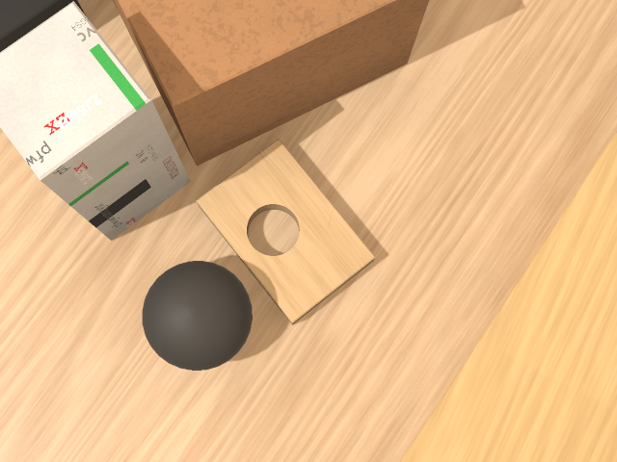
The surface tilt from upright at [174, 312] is 71 deg.
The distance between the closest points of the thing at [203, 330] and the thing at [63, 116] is 29 mm.
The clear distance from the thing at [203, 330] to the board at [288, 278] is 8 mm.
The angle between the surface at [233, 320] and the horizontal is 47 deg.
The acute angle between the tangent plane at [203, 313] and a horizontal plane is 11 deg.
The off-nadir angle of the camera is 11 deg.
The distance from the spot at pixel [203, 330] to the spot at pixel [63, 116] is 98 mm.
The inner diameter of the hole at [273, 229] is 22 mm.
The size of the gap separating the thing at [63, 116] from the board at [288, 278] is 10 mm.
